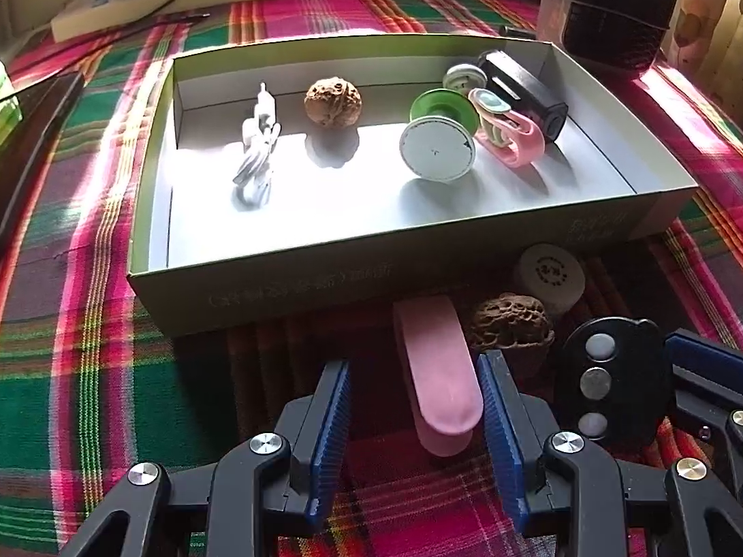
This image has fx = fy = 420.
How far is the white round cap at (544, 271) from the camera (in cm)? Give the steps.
Actual size ≈ 2.7 cm
Opposite edges: (521, 254), (579, 299)
Apparent size = √((579 - 521)² + (299 - 254)²) = 73 px
Depth = focal length × actual size / apparent size = 420 × 2.7 / 73 = 15.5 cm
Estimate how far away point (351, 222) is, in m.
0.17
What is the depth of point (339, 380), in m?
0.11
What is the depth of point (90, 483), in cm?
9.1
